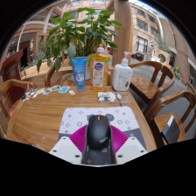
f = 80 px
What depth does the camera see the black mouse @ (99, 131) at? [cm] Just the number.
13.0

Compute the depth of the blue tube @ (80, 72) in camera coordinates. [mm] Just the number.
322

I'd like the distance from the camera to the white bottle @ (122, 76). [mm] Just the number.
330

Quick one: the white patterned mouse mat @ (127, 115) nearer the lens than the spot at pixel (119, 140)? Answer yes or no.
No.

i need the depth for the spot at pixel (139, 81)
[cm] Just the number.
92.1

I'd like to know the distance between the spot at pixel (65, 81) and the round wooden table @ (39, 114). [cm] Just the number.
68.7

